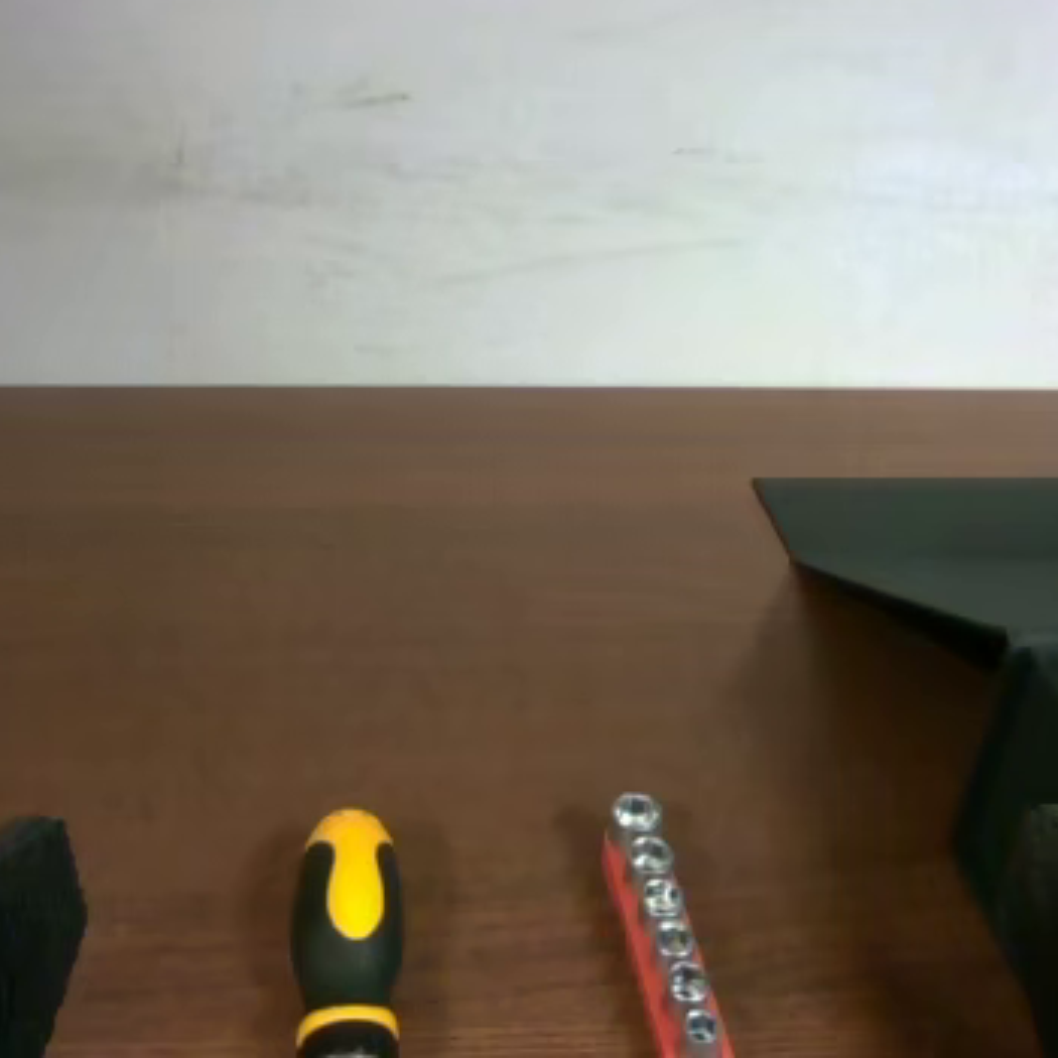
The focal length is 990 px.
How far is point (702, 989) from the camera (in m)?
0.247
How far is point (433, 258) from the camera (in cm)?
57.7
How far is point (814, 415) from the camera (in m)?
0.606
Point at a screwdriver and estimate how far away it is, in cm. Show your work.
Position in the image: (349, 920)
Endpoints: (291, 934), (400, 934)
Size in pixels = 400 − 291 = 109 px
Real size ≈ 2.8 cm
Distance from the camera = focal length × real size ÷ size in pixels = 990 × 2.8 ÷ 109 = 25.4 cm
